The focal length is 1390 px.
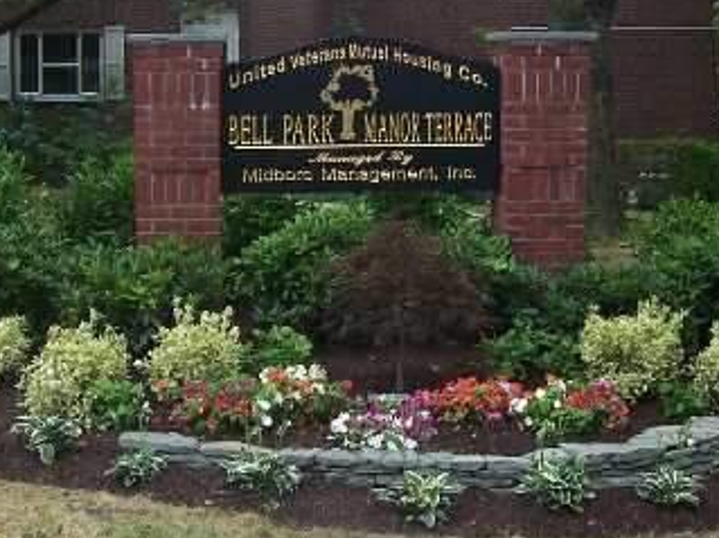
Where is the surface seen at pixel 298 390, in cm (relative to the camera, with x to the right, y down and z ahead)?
(-28, 56, 650)

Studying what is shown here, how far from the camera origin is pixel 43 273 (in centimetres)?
790

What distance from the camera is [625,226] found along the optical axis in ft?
50.2

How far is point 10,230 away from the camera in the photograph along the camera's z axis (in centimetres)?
825

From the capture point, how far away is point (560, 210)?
28.3ft

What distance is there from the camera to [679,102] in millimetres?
24835

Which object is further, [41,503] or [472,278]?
[472,278]

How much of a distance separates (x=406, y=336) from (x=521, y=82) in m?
1.97

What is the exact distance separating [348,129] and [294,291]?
1.14 meters

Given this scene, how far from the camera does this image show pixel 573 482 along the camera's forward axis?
227 inches

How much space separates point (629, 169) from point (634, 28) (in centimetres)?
522

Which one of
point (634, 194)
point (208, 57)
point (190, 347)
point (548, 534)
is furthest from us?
point (634, 194)

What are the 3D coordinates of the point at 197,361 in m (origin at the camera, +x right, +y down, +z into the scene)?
(-0.81, 0.46, 6.95)

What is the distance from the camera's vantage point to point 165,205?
8.54 metres

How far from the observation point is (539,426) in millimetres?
6386

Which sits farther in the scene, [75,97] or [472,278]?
[75,97]

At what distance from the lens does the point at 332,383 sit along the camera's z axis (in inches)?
273

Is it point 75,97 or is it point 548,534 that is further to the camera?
point 75,97

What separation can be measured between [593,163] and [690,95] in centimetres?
1150

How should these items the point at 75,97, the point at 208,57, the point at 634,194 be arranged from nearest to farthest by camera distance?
the point at 208,57 → the point at 634,194 → the point at 75,97

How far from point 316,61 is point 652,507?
3.78m

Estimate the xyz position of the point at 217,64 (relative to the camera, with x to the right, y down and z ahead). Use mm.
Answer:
(-873, -1261, 8516)

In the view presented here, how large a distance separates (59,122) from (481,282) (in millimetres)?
17196
